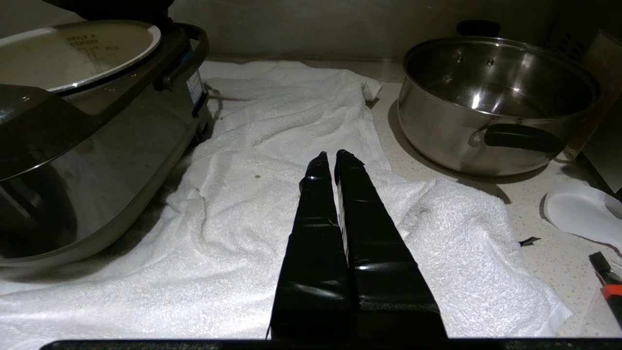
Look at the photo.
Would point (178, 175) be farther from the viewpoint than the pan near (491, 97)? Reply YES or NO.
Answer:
NO
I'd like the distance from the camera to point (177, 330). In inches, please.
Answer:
11.5 inches
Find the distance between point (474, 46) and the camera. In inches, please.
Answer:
20.6 inches
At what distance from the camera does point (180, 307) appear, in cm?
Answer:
30.7 centimetres
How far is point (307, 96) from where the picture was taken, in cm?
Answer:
55.7 centimetres
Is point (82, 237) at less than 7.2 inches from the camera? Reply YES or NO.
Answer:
NO
